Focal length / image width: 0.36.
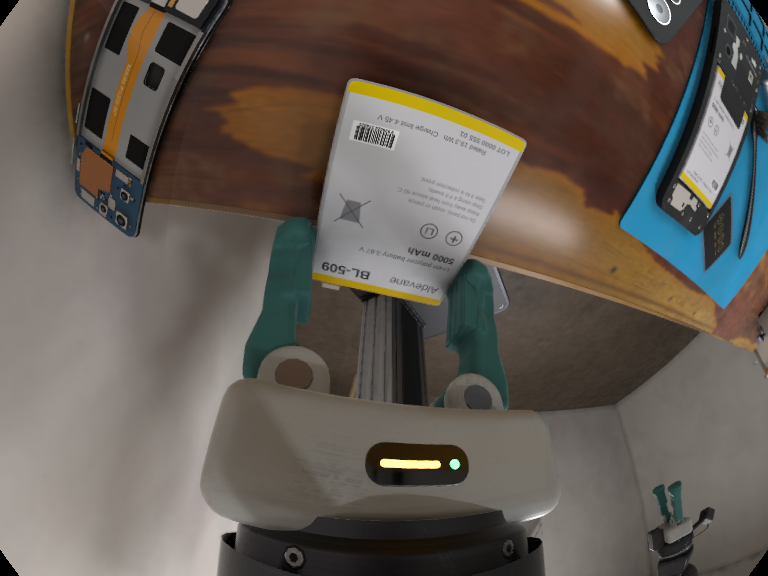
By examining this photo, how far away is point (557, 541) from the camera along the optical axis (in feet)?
4.416

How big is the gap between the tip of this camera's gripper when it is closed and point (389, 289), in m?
0.014

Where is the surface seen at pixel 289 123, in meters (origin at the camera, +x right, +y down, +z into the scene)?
(-0.040, -0.070, 0.101)

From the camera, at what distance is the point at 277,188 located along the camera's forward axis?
4.82 inches

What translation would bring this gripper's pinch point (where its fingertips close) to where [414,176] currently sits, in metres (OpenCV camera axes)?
(0.010, -0.025, -0.032)

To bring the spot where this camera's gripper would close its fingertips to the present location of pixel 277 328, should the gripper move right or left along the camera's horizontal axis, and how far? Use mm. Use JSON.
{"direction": "left", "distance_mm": 30}

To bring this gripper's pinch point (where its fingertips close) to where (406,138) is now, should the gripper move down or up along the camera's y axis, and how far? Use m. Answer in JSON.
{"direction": "up", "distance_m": 0.035}

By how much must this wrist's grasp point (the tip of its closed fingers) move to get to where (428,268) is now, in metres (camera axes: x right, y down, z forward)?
(0.018, 0.005, -0.004)

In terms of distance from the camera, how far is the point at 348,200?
0.319 ft

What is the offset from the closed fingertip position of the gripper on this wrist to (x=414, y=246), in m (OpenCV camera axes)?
(0.011, -0.004, -0.012)

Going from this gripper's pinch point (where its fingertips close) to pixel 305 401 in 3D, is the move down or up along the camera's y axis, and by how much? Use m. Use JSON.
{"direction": "down", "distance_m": 0.033}

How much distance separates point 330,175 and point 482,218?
0.058m

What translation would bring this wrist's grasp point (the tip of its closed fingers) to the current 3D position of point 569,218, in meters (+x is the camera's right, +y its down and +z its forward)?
(0.101, -0.025, 0.005)

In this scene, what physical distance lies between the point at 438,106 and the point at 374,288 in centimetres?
8.0

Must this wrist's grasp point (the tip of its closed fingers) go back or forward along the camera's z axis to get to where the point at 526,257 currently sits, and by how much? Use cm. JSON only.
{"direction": "forward", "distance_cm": 2.5}

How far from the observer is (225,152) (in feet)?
0.353

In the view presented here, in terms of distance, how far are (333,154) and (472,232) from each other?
60 mm

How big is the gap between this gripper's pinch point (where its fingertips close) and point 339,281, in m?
0.023

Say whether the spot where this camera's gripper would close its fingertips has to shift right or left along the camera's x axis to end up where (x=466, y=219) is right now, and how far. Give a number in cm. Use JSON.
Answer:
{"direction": "right", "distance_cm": 3.0}

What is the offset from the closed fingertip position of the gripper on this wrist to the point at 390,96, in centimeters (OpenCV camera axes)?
(0.1, -4.6, -5.0)
